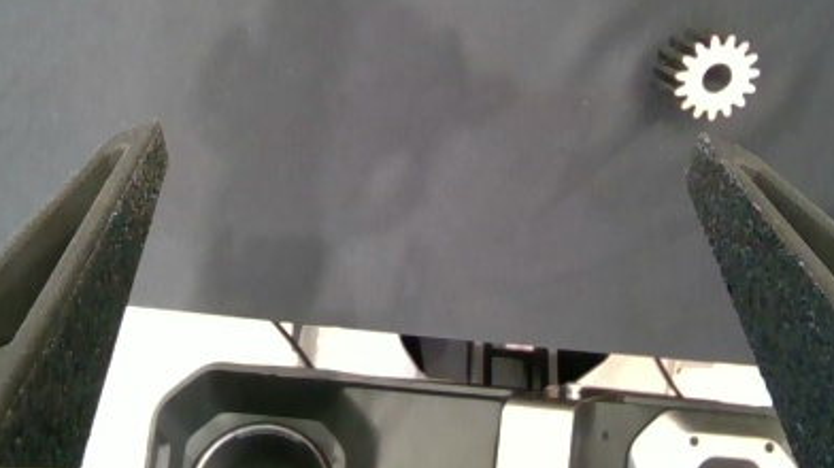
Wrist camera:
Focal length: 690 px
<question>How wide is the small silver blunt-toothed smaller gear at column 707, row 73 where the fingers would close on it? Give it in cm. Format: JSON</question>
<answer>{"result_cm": 4.6}</answer>
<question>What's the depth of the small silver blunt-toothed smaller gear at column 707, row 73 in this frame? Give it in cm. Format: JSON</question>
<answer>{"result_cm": 34.4}</answer>
